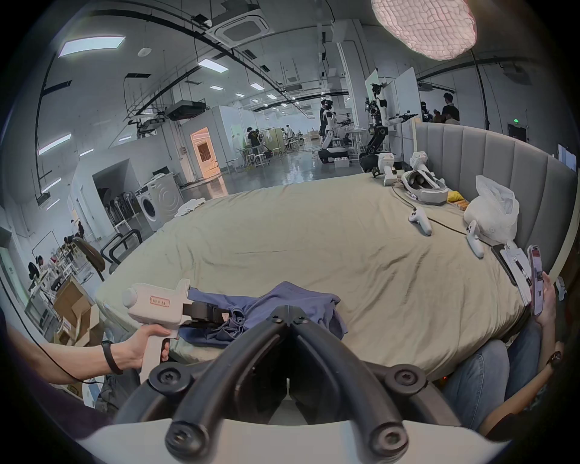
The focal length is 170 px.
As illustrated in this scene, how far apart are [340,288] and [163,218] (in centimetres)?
285.6

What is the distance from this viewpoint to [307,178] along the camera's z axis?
321.0cm

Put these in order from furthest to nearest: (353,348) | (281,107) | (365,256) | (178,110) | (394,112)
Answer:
(281,107), (178,110), (394,112), (365,256), (353,348)

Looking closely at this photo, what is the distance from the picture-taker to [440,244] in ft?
1.265

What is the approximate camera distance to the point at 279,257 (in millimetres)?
515

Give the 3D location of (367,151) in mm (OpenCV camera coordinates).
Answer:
(1238, -1295, 2383)

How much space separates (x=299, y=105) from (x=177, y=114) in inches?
192.23

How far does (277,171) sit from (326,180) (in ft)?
11.557

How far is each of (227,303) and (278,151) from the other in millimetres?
6887

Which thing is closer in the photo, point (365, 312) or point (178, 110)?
point (365, 312)

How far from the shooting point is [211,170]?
6.723m

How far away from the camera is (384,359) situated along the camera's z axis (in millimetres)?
211

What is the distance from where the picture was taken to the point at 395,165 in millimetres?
2222

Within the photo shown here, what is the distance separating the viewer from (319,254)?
1.598 ft

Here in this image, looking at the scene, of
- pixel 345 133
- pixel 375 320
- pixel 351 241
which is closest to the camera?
pixel 375 320

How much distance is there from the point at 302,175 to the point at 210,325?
135.05 inches

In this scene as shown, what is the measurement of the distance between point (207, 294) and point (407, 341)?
46.9 cm

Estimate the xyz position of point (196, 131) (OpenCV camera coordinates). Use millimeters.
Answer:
(-4052, -4335, 5847)

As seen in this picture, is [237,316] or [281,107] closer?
[237,316]

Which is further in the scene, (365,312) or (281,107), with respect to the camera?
(281,107)

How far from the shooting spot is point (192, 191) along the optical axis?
5.192 metres

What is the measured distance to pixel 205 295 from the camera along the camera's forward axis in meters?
0.397

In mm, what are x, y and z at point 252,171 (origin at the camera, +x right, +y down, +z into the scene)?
(-1182, -1917, 5145)
